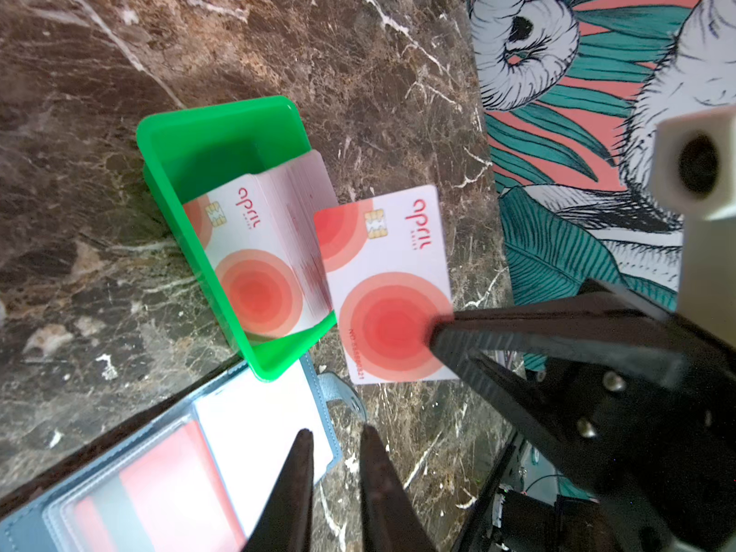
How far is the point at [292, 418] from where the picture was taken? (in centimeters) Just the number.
20.9
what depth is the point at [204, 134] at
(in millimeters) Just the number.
156
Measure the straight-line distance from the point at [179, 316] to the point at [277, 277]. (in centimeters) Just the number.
5.8
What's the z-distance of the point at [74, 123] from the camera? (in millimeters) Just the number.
130
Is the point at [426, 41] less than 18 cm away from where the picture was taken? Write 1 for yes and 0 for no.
0
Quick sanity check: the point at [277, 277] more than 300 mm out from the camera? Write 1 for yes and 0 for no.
0
